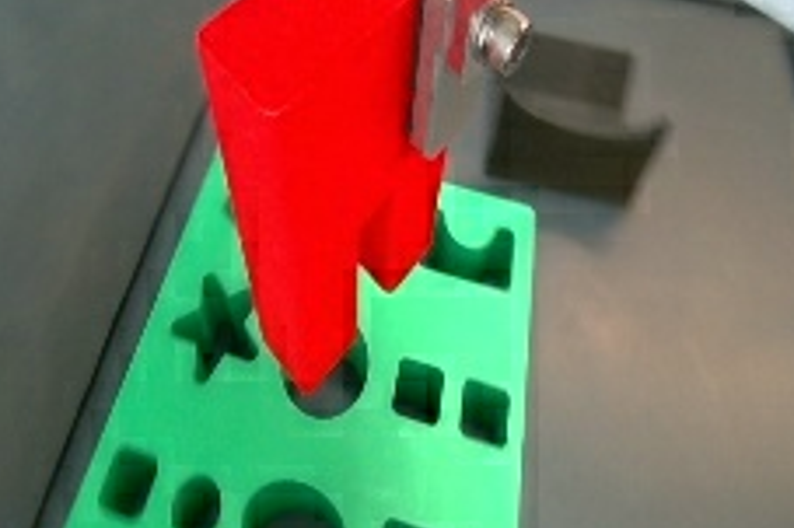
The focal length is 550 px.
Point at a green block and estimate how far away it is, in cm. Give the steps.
Pixel: (204, 459)
Edge pixels: (123, 388), (524, 424)
Size in pixels = √((524 − 123)² + (424 − 388)²) = 403 px
Real size ≈ 23.0 cm
Depth = focal length × real size / size in pixels = 550 × 23.0 / 403 = 31.4 cm
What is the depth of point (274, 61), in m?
0.112
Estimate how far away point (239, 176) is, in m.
0.130
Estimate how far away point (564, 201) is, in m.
0.444
